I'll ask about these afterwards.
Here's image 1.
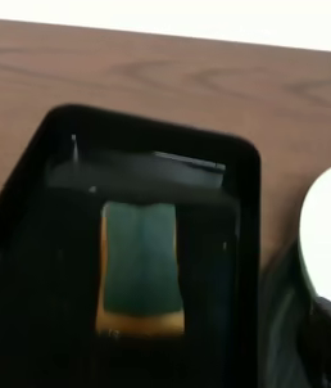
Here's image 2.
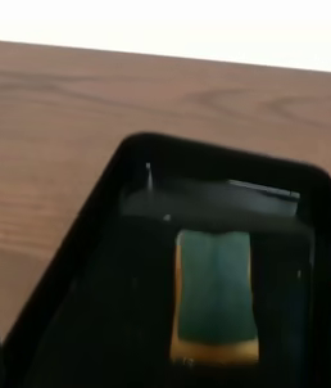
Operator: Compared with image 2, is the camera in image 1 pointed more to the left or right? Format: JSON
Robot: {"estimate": "right"}
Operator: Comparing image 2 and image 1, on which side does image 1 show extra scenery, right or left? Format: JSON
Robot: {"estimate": "right"}
